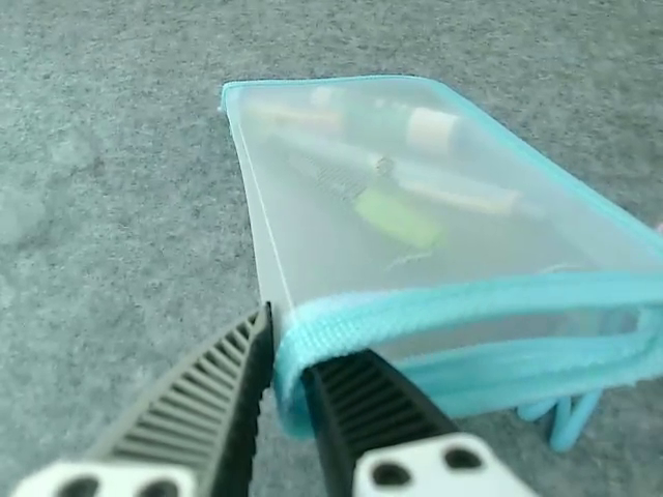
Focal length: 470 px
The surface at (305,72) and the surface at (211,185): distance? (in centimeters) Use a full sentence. The 3D distance between the surface at (305,72) and the surface at (211,185) comes to 8.8 cm.
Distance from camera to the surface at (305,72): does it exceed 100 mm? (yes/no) yes
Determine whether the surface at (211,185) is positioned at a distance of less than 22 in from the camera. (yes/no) yes
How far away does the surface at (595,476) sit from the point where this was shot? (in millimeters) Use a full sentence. Seen from the camera, the surface at (595,476) lies at a depth of 172 mm.
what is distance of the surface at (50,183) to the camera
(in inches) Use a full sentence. The distance from the camera to the surface at (50,183) is 9.2 in.
